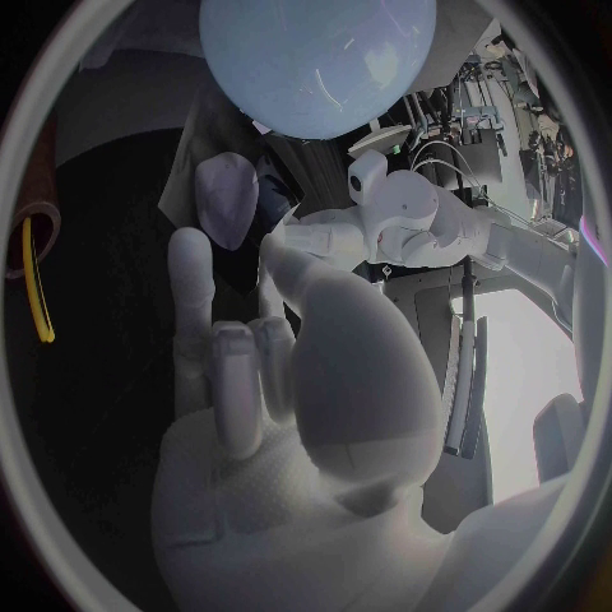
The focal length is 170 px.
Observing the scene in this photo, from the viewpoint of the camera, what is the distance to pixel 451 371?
1.301ft

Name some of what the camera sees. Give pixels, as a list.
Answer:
- balloon (319, 65)
